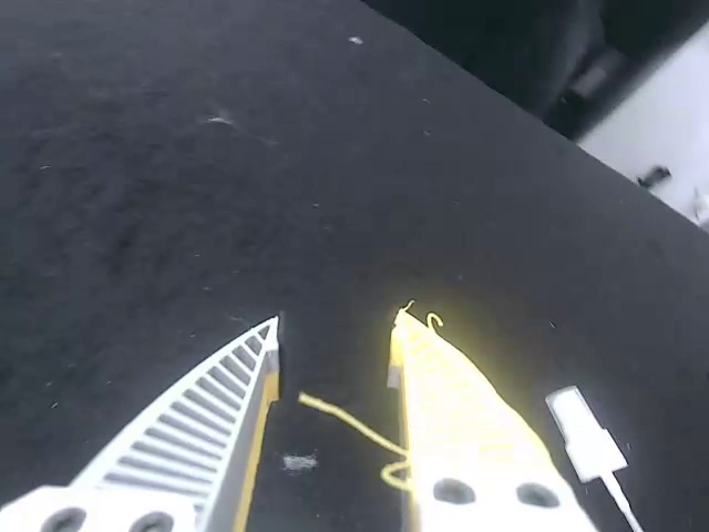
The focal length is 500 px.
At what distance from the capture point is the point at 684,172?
1.56m

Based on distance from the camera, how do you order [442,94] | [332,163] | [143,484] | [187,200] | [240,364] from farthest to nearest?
[442,94] → [332,163] → [187,200] → [240,364] → [143,484]

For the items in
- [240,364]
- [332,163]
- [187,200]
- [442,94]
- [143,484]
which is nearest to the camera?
[143,484]

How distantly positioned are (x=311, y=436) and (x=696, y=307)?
0.999 ft

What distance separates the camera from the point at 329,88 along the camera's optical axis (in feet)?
1.12

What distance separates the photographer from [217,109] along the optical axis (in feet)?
0.97

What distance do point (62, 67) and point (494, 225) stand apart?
0.27m

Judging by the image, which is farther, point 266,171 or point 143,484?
point 266,171

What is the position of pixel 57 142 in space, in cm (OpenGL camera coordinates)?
(-13.8, 5.6, -24.5)

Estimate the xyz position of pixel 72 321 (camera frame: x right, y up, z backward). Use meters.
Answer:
(-0.108, -0.025, -0.203)

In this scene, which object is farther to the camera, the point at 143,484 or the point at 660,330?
the point at 660,330

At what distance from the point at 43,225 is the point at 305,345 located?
12.6 cm

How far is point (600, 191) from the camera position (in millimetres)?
395

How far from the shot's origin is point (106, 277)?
21.8 cm

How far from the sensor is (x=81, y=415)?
187 millimetres

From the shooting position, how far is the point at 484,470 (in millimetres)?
80

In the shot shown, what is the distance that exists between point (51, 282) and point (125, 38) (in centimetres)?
17.0

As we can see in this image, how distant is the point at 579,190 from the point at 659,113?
1513 millimetres

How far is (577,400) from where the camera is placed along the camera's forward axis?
27.0cm

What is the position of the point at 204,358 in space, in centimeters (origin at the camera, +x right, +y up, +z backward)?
(-5.8, -4.2, -21.4)

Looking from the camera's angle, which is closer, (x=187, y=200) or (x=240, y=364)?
(x=240, y=364)

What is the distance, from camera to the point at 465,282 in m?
0.29

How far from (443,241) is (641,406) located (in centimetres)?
14.6
